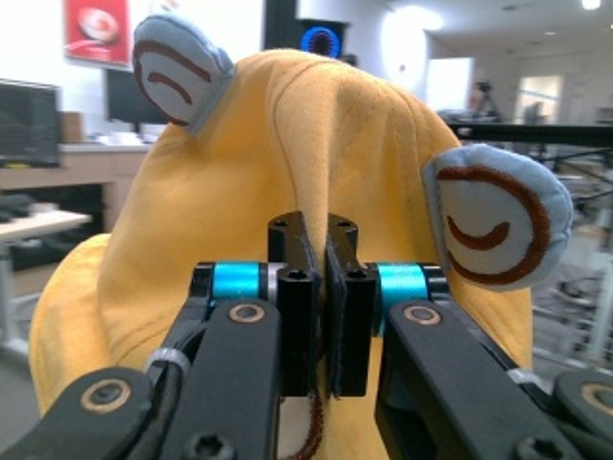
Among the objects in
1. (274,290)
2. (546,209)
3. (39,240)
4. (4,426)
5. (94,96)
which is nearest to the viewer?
(274,290)

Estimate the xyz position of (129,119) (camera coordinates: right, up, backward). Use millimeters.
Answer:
(-1329, 827, -3004)

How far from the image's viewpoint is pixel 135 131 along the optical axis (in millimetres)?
3073

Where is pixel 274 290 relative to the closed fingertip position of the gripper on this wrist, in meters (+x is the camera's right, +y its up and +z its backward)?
(-0.005, -0.005, 0.030)

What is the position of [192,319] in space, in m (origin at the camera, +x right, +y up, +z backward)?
(-0.021, -0.017, -0.076)

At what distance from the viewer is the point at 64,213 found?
57.97 inches

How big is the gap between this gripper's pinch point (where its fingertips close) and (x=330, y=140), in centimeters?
5.1

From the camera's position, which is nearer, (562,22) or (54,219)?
(54,219)

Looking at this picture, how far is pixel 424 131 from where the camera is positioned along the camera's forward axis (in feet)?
0.513

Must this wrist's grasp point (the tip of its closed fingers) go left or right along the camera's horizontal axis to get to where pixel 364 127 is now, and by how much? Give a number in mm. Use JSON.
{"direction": "right", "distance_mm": 22}

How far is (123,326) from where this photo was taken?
6.16 inches

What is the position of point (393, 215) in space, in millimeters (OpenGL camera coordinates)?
(32, 5, -159)

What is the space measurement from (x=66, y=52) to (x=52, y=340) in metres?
3.117

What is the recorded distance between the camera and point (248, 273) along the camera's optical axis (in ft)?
0.282

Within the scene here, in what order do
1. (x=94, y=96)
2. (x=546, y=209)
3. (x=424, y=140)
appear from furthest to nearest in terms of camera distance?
(x=94, y=96) > (x=424, y=140) > (x=546, y=209)

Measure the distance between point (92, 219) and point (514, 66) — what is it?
15.061ft

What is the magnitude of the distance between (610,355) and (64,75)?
342.9 cm

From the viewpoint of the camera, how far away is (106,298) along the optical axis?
16.7 centimetres

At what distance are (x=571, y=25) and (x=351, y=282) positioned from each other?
559.1 centimetres

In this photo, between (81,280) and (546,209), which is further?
(81,280)

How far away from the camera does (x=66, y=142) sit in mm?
2345

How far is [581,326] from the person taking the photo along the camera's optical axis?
207.5 centimetres

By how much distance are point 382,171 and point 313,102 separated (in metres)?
0.035

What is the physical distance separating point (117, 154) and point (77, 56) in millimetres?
760

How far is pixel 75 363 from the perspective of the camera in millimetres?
149

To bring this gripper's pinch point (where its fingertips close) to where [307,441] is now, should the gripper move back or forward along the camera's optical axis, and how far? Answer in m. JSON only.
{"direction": "back", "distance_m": 0.020}

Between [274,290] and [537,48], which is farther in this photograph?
[537,48]
